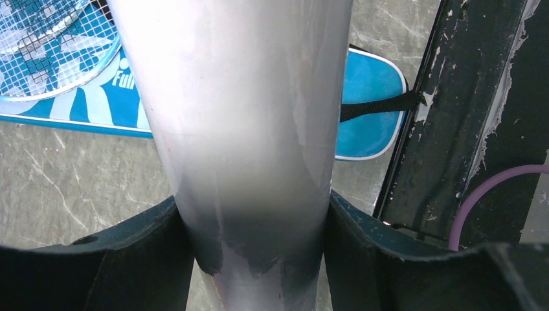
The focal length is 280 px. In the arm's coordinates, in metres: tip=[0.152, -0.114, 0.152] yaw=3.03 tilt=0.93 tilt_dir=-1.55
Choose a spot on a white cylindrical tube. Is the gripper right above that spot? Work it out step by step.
White cylindrical tube: at (237, 61)
Going straight down, the gripper lands at: (262, 190)
Offset right in the image ≈ 0.014 m, after correcting for the viewing angle (in raw pixels, the point is left of the landing spot)
Offset up in the image ≈ 0.034 m
Image right, in the arm's axes = (cos(yaw), sin(yaw)) = (cos(3.03), sin(3.03)) = (-0.994, 0.111)
Image up, in the arm's axes = (-sin(yaw), cos(yaw)) = (-0.111, -0.994)
Move = offset right * image right + offset up * image up = 0.014 * (-0.994, 0.111) + 0.034 * (-0.111, -0.994) = (-0.018, -0.032) m
Target = tip + move = (0.152, -0.114) + (-0.018, -0.032) = (0.134, -0.146) m
Distance to move = sqrt((-0.018)^2 + (-0.032)^2) = 0.037 m
Lined up (within 0.02 m)? 0.037 >= 0.02, so no
